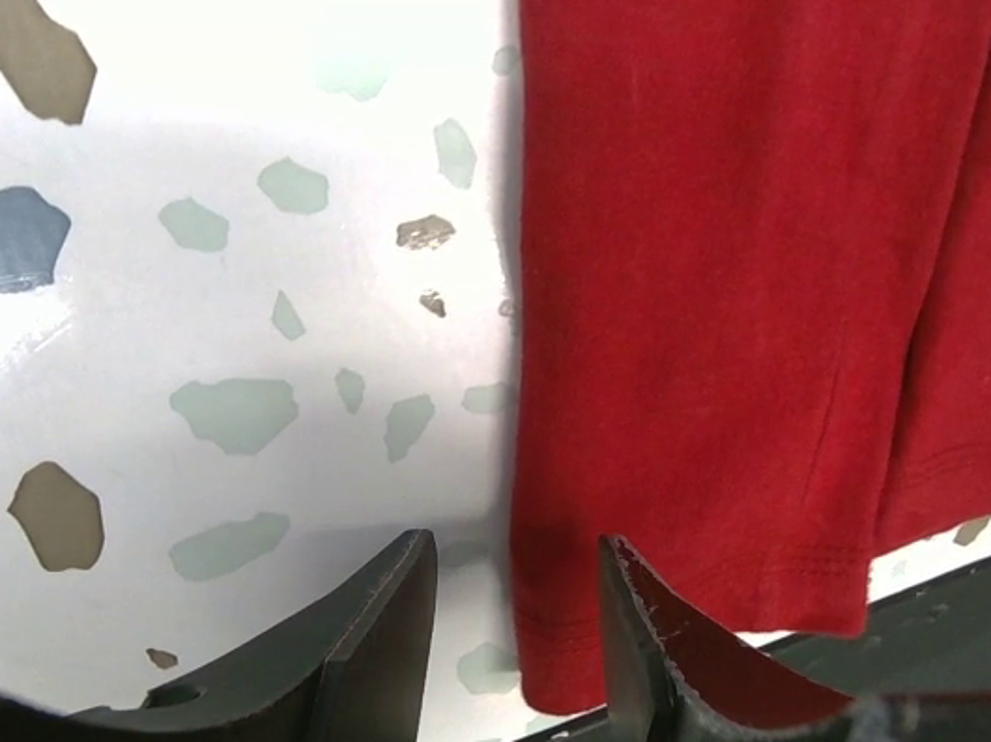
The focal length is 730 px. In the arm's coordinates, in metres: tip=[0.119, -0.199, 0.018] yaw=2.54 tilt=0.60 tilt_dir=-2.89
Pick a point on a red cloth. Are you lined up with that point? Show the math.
Red cloth: pixel (831, 212)
Where the gripper would land if lowered vertically: (500, 531)
Gap right in the image: about 0.078 m
Gap up in the image: about 0.062 m
Image right, in the arm's axes = (cos(yaw), sin(yaw)) = (cos(2.54), sin(2.54)) = (-0.824, 0.566)
Image up, in the arm's axes = (-sin(yaw), cos(yaw)) = (-0.566, -0.824)
Move = gap right * image right + gap up * image up = 0.078 * (-0.824, 0.566) + 0.062 * (-0.566, -0.824) = (-0.099, -0.007) m
New position = tip + move = (0.119, -0.199) + (-0.099, -0.007) = (0.020, -0.206) m
Length of the move = sqrt((-0.099)^2 + (-0.007)^2) = 0.099 m
Lined up (within 0.02 m)? 0.099 >= 0.02, so no
